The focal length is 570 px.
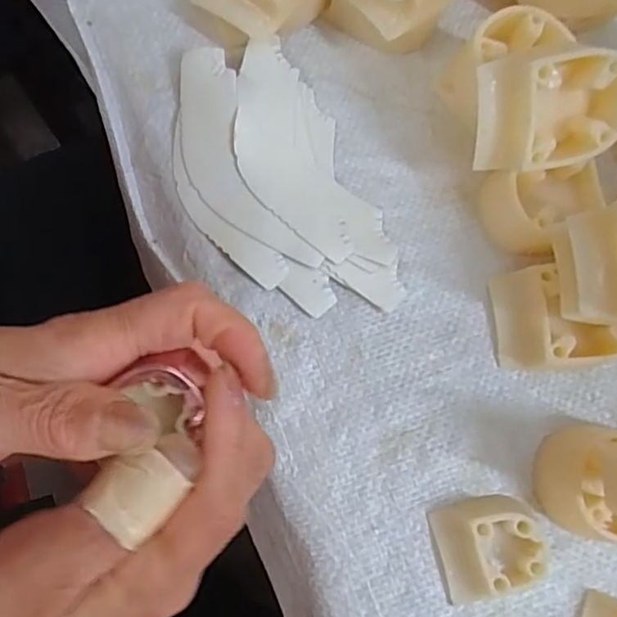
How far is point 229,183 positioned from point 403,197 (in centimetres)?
8.7

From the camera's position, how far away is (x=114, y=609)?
15.7 centimetres

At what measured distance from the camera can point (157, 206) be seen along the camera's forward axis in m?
0.271

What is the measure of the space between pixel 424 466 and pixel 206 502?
0.133 metres

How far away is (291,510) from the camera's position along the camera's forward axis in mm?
252

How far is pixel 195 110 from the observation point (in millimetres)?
267

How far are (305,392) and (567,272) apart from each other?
4.90 inches

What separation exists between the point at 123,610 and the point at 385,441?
13.7 centimetres

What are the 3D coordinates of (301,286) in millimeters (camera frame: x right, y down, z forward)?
(-4, -10, 264)

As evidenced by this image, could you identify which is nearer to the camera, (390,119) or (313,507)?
(313,507)

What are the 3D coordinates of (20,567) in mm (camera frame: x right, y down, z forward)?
(-81, 73, 150)

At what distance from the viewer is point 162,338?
0.551 ft

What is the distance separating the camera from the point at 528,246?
28.4cm

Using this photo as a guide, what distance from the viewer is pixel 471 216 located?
11.39 inches

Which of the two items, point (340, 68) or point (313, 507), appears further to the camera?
point (340, 68)

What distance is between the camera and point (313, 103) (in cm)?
28.5

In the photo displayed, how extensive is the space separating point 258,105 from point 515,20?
0.399 ft

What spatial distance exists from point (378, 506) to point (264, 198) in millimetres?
147

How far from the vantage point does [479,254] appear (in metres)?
0.288

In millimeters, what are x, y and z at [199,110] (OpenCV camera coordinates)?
(-53, -95, 266)
